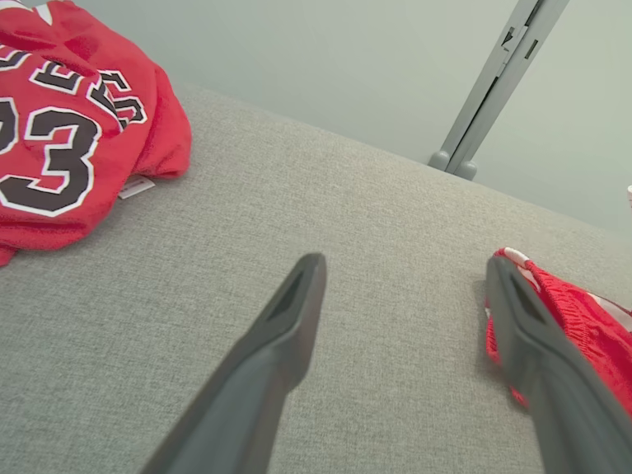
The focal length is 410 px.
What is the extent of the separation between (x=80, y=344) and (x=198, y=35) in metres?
0.673

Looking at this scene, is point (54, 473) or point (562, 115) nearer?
point (54, 473)

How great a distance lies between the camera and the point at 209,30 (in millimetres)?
743

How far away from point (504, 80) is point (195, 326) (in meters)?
0.723

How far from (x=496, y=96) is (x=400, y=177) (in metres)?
0.448

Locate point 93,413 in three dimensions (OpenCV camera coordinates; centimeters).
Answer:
(-10.2, 8.2, 20.3)

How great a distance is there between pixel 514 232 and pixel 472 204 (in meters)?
0.057

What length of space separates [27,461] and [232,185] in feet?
0.693

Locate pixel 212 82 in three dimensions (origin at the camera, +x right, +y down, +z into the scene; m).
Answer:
(-0.189, -0.289, 0.803)

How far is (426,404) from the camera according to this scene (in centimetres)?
23.7

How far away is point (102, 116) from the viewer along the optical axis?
0.959 feet

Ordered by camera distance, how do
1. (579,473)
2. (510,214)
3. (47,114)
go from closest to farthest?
(579,473), (47,114), (510,214)

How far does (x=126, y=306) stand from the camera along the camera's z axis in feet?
0.795

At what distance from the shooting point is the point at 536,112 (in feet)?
2.424

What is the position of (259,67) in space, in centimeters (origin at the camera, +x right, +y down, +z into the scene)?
(-9.9, -31.2, 77.1)

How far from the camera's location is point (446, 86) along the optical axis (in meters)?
0.739

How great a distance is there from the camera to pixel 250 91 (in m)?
0.802

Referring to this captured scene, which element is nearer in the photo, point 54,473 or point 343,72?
point 54,473

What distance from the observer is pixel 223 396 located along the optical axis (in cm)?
6.9

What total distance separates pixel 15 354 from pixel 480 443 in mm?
252

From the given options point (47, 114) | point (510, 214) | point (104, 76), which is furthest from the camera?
point (510, 214)

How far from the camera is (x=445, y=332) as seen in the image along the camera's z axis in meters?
0.279

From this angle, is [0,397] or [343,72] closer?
[0,397]
